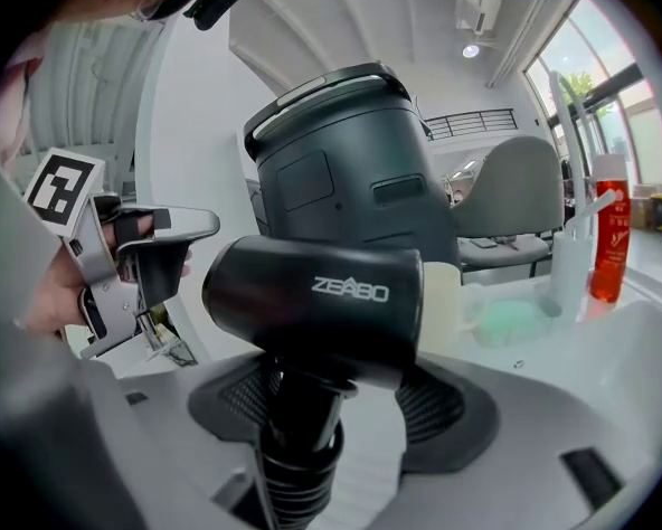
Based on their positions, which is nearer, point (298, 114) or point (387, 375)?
point (387, 375)

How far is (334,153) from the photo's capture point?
1.183ft

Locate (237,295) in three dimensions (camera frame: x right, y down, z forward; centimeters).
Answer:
(-5.1, 1.7, 8.5)

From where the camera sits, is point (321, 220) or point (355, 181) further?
point (321, 220)

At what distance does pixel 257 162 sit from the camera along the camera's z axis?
0.46m

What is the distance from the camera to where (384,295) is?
7.1cm

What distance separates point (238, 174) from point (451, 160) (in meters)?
6.17

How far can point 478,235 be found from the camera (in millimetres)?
422

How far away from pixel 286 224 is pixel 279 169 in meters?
0.15

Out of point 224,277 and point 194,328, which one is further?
point 194,328

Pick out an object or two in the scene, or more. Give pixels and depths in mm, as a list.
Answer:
- hair dryer (317, 303): 75 mm

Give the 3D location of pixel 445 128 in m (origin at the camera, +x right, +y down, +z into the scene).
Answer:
(3.194, -3.909, 3.411)

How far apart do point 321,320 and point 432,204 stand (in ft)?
1.28

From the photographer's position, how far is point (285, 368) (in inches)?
3.51

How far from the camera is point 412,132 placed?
317mm

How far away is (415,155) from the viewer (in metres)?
0.32

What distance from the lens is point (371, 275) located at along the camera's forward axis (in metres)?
0.08

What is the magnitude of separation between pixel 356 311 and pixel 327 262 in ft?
0.09
